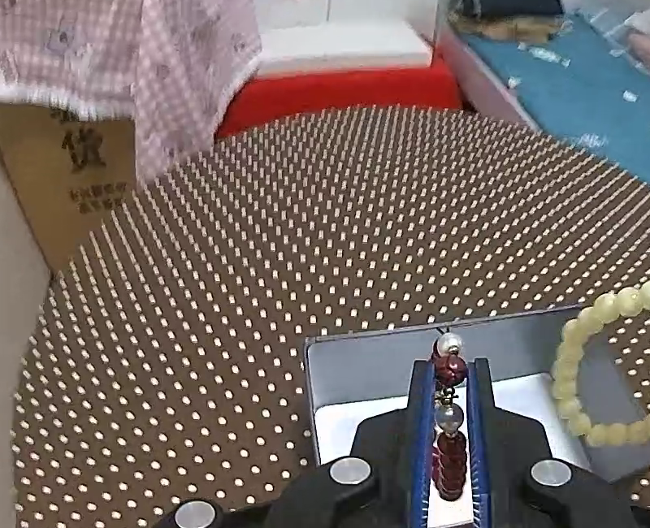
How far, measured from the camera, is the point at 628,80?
124.7cm

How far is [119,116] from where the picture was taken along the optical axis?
34.67 inches

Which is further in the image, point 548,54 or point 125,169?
point 548,54

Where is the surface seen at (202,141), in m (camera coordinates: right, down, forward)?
(-0.260, -0.244, 0.999)

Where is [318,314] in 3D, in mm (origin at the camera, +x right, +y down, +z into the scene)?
(-5, 33, 328)

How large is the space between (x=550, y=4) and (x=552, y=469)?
1652 millimetres

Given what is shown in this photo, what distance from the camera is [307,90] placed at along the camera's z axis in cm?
138.4

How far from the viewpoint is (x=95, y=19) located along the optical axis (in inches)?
30.28

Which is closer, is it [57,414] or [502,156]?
[57,414]

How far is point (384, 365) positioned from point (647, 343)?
0.633 feet

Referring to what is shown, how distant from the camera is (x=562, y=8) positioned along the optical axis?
1.322m

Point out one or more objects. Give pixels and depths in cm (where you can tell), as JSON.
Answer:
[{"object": "cream bead bracelet", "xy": [623, 361]}, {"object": "brown polka-dot tablecloth", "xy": [291, 234], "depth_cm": 38.3}, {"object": "grey metal tray", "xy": [334, 383], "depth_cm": 26.0}]

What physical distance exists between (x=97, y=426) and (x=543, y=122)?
1.099m

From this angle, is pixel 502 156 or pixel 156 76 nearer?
pixel 502 156

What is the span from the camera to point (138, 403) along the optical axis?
0.942 ft

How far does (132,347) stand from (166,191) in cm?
16.0

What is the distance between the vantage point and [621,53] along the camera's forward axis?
1.395 meters

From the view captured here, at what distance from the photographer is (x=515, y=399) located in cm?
27.0
